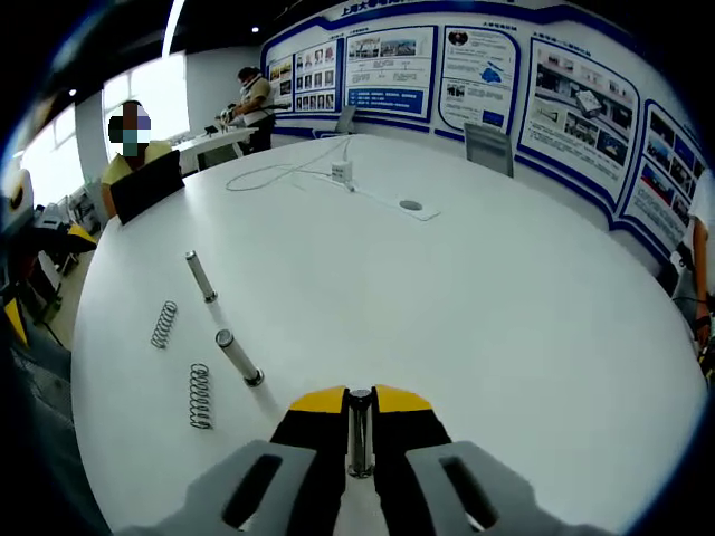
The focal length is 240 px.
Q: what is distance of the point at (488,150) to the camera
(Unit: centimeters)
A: 105.7 centimeters.
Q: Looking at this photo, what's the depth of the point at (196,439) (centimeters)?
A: 10.8 centimeters.
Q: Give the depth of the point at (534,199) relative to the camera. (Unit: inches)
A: 20.9 inches.
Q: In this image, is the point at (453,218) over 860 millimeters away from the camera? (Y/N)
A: N.
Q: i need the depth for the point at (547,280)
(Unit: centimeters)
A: 25.5 centimeters.
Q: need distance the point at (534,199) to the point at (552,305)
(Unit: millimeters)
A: 490 millimeters.
